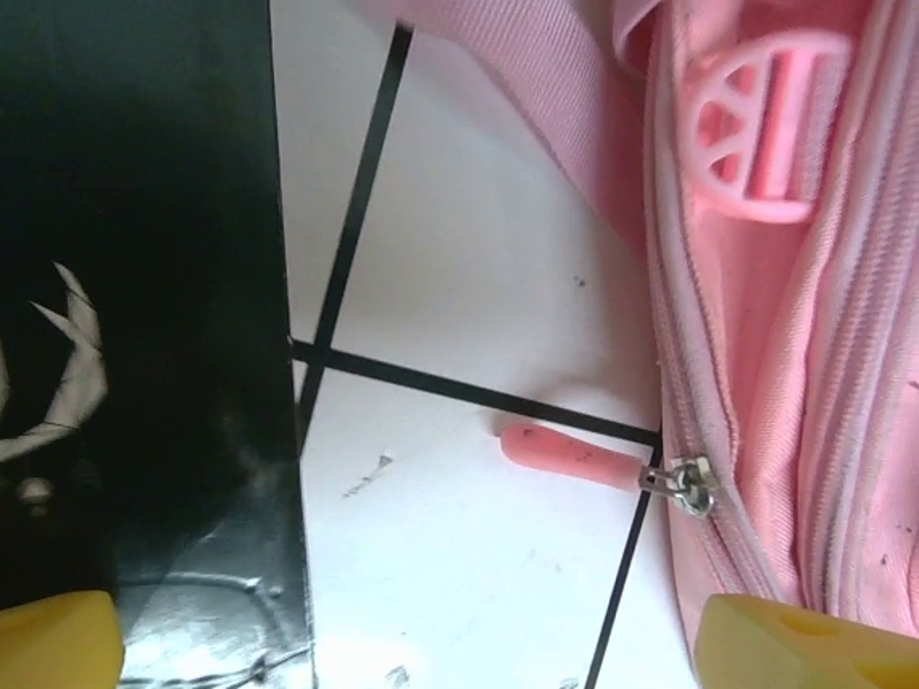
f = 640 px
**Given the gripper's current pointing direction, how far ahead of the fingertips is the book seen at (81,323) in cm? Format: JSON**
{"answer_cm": 3.0}

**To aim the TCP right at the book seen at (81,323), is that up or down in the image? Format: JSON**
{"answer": "up"}

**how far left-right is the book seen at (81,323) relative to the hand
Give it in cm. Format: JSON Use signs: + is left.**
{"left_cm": 5.5}

